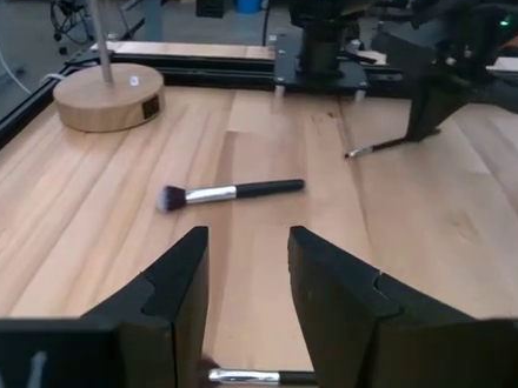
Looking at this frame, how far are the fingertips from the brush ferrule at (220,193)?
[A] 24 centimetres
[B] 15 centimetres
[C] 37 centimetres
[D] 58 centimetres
A
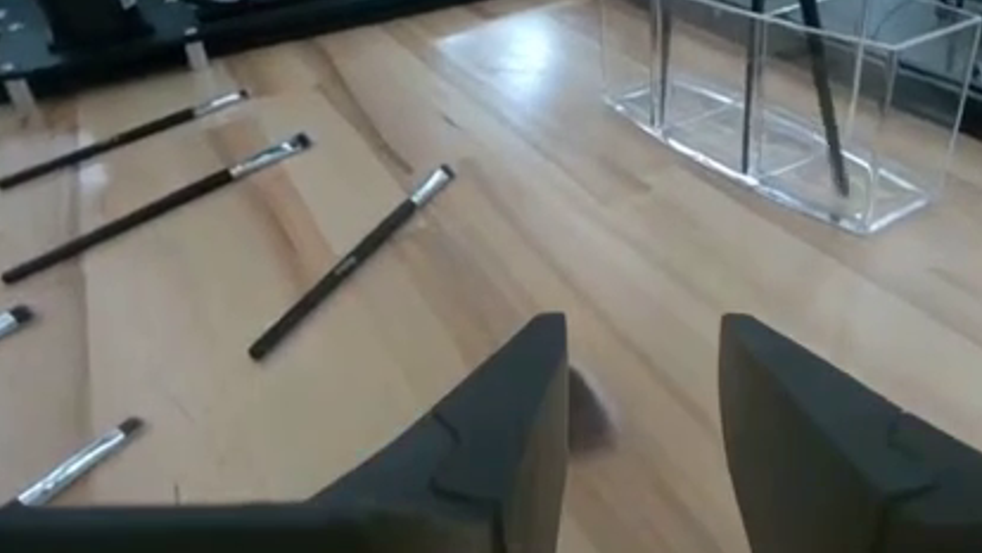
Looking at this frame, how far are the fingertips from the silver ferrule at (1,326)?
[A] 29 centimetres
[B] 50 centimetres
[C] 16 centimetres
A
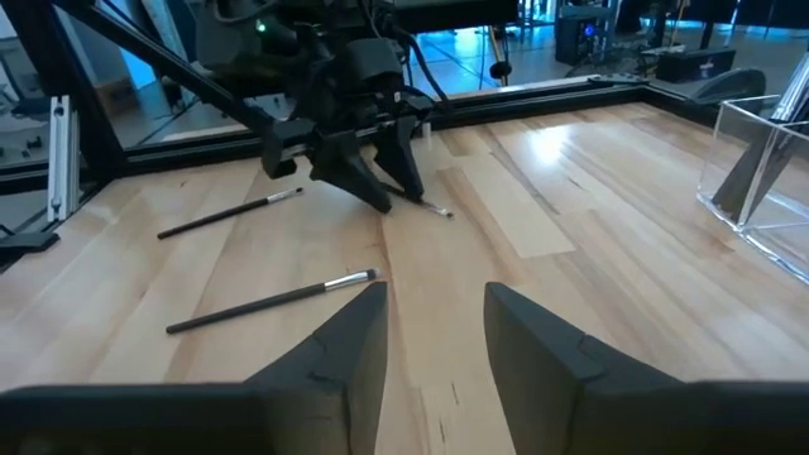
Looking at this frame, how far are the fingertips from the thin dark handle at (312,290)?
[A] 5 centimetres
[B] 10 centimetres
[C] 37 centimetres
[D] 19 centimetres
D
